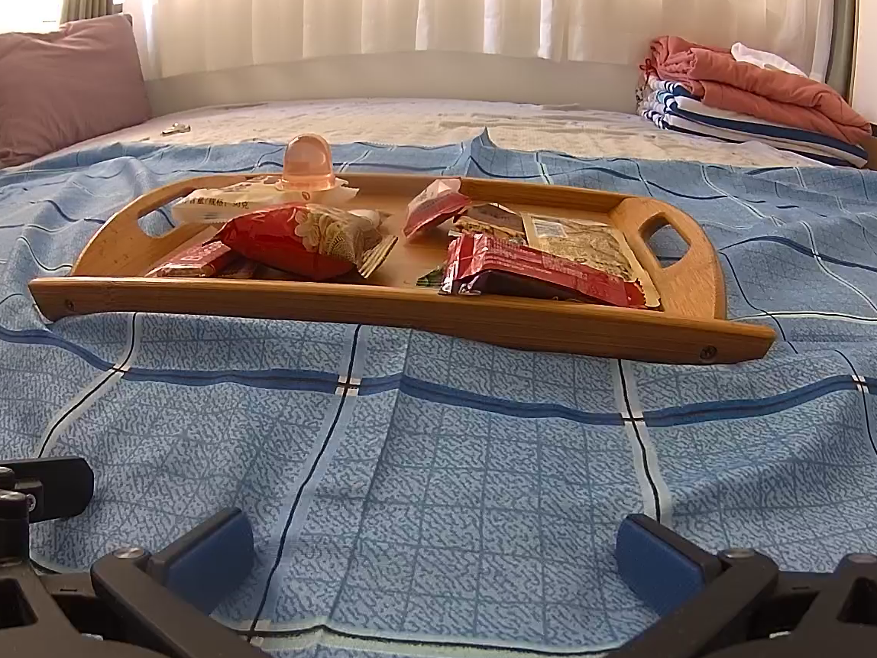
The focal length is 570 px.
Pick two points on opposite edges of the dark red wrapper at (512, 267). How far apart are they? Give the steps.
Physical span ~ 7.6 cm
Endpoints: (446, 262), (612, 275)
Apparent span = sqrt((612 - 446)**2 + (275 - 262)**2) = 167 px
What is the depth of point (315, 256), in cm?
27.1
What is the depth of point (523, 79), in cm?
145.0
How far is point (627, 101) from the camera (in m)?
1.455
